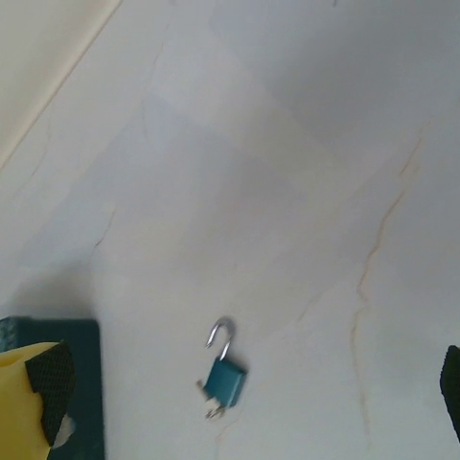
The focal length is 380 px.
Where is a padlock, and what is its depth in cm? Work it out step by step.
Position in the image: (227, 376)
Endpoints: (224, 407), (228, 318)
Size in the image = √((228 − 224)² + (407 − 318)²) = 89 px
Physical size ≈ 5.8 cm
Depth = focal length × physical size ÷ size in the image = 380 × 5.8 ÷ 89 = 24.8 cm
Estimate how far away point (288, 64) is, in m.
0.28
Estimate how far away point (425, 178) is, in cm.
21.4
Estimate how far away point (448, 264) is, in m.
0.20
